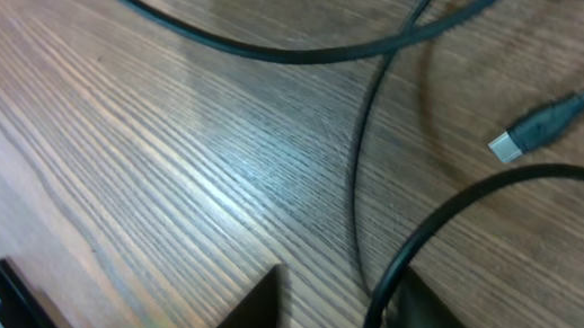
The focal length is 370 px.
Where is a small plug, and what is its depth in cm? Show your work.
Position in the image: (540, 126)
Endpoints: (530, 110), (547, 145)
Size in pixels = √((547 - 530)² + (145 - 110)²) = 39 px
True size ≈ 1.2 cm
Depth = focal length × true size / size in pixels = 370 × 1.2 / 39 = 11.4 cm
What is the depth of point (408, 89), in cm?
13.1
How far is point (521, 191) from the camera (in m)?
0.117
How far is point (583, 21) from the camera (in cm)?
10.4
